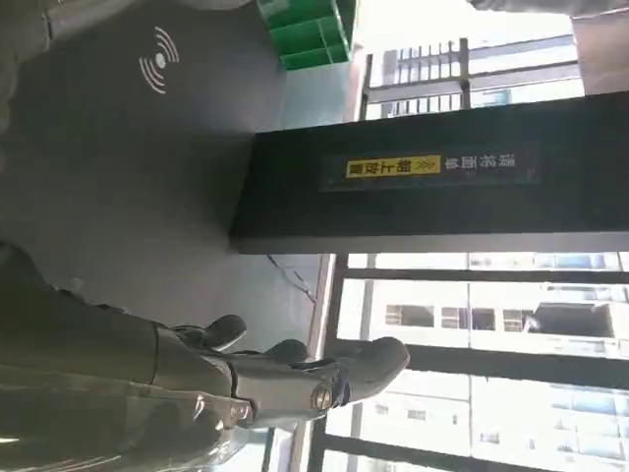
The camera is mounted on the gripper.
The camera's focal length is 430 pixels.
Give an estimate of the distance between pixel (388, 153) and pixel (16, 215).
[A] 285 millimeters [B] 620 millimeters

A

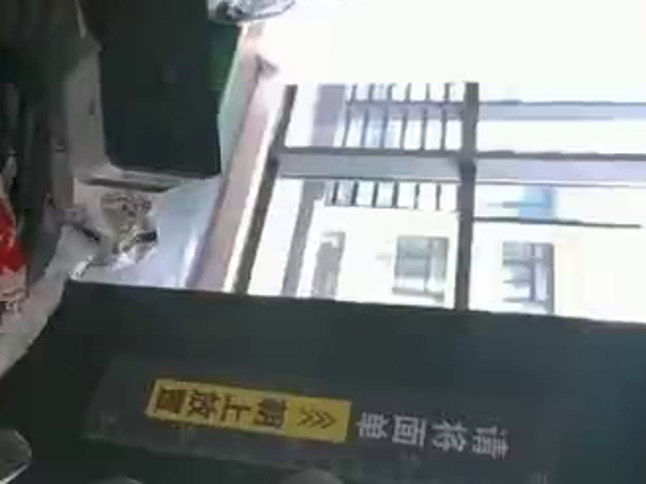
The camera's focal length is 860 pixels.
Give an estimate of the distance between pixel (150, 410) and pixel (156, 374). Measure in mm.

17 millimeters

